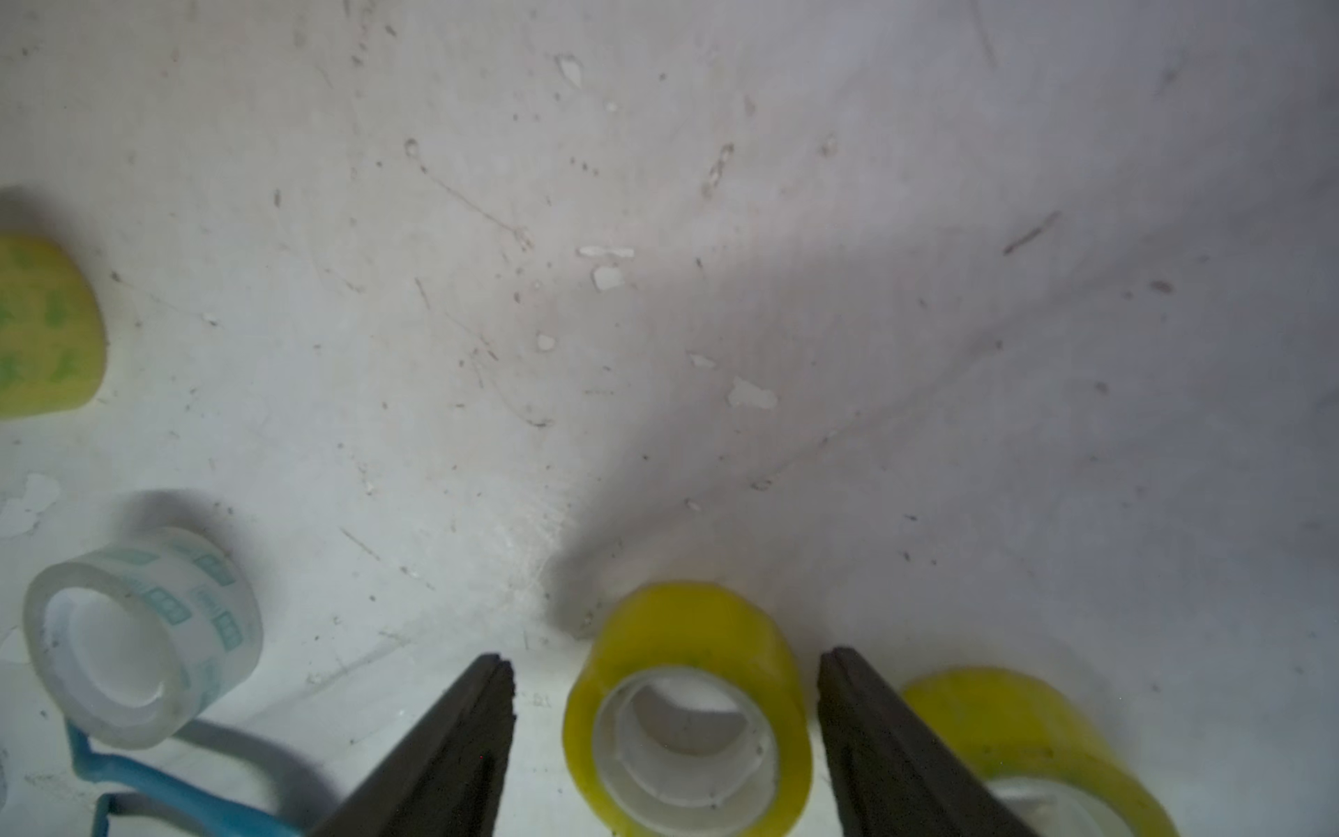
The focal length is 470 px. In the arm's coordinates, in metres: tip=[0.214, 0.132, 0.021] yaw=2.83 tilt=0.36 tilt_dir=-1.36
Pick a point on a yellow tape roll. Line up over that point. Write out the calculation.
Yellow tape roll: pixel (687, 717)
Going straight down, the gripper lands at: (664, 676)
Error right in the image ≈ 0.003 m
Error up in the image ≈ -0.016 m
Image right, in the arm's axes = (cos(yaw), sin(yaw)) = (cos(2.83), sin(2.83)) = (-0.952, 0.307)
Image up, in the arm's axes = (-sin(yaw), cos(yaw)) = (-0.307, -0.952)
Move = error right × image right + error up × image up = 0.003 × (-0.952, 0.307) + (-0.016) × (-0.307, -0.952) = (0.002, 0.016) m
Goal = tip + move = (0.214, 0.132) + (0.002, 0.016) = (0.216, 0.148) m
Length of the move = √(0.002² + 0.016²) = 0.016 m
Lined up already (within 0.02 m)? 0.016 < 0.02, so yes
